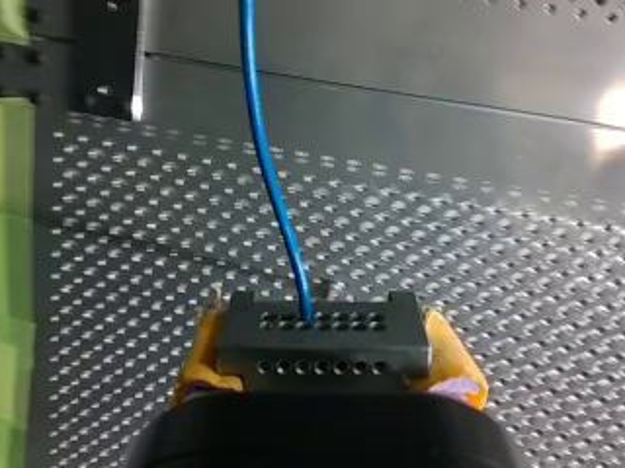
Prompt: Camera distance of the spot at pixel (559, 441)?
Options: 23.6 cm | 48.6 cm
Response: 48.6 cm

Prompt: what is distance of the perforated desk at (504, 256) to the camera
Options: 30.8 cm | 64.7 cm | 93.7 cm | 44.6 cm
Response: 44.6 cm

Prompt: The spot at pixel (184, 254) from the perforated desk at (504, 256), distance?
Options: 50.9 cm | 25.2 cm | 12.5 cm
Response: 25.2 cm

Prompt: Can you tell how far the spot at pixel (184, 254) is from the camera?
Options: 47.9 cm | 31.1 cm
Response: 47.9 cm

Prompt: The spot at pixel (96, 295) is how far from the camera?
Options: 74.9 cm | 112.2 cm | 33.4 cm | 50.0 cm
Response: 50.0 cm

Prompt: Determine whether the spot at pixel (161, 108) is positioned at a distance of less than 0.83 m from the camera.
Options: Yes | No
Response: Yes

